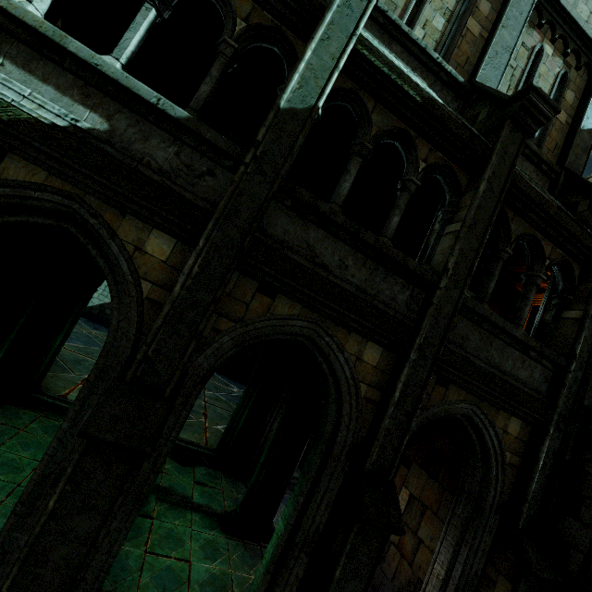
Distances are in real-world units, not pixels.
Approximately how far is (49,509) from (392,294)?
14.8ft

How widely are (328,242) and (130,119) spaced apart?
276cm

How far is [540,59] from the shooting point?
7191mm

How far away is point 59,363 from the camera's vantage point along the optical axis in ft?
33.3

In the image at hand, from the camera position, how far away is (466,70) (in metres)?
6.54

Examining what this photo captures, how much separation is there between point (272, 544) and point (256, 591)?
575mm

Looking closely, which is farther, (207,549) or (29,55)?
(207,549)

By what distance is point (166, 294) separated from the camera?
3.50m

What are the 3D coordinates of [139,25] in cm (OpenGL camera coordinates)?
(-188, 324, -354)

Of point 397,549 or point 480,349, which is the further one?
point 397,549

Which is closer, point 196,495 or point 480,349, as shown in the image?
point 480,349

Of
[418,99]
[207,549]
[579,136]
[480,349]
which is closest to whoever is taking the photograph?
[418,99]

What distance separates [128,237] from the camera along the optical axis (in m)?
3.38

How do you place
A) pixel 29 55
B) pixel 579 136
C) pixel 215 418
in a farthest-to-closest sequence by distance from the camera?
1. pixel 215 418
2. pixel 579 136
3. pixel 29 55

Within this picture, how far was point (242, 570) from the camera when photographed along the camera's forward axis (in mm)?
5680

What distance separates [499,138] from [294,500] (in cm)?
640

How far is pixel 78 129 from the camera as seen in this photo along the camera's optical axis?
314 cm

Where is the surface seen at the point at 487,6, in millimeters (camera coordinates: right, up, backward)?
(4359, 6565, -6723)

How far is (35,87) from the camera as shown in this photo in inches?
122

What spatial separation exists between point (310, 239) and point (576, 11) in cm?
964

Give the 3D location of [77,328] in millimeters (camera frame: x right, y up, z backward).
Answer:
(-10895, -1635, -14742)

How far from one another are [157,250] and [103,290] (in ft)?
57.6

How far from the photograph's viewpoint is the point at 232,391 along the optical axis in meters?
16.9
